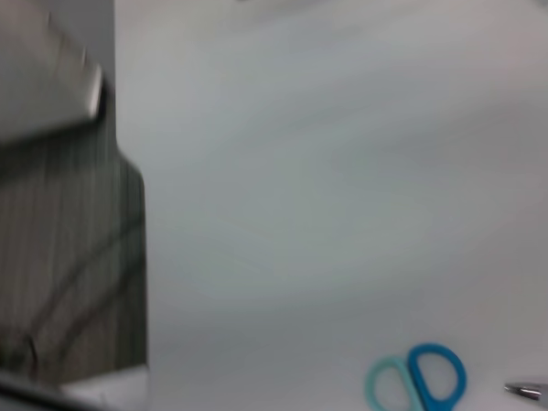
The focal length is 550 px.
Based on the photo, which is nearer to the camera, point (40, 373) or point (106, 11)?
point (106, 11)

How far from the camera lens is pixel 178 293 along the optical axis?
37.0 cm

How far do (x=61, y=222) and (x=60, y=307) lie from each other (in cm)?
24.2

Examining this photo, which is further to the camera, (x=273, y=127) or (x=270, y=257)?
(x=273, y=127)

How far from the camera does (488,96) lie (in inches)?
14.79

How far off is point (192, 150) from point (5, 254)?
127.7 cm

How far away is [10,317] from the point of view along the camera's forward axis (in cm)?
141.2

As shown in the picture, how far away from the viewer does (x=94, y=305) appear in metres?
1.35

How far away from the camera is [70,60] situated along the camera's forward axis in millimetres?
1583

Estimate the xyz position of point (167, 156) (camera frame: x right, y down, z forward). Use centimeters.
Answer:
(-8.4, -3.9, 44.1)

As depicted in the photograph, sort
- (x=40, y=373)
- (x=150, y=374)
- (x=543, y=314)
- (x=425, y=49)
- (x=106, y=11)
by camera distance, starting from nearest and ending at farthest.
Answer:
(x=543, y=314), (x=150, y=374), (x=425, y=49), (x=106, y=11), (x=40, y=373)

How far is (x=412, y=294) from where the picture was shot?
321mm

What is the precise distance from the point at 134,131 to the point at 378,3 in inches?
9.02

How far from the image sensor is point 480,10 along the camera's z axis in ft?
1.37

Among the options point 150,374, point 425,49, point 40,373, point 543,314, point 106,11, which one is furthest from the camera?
point 40,373

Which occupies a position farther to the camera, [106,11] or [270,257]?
[106,11]

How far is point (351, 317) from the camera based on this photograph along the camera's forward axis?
325mm

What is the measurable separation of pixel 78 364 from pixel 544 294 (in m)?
1.20

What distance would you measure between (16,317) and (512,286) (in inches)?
53.70

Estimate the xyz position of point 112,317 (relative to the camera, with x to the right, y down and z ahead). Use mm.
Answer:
(-382, 264, 1322)

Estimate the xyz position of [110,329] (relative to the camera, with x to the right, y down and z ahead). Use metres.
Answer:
(-0.382, 0.291, 1.307)

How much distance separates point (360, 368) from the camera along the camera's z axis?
308 mm

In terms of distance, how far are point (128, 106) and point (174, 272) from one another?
7.13 inches
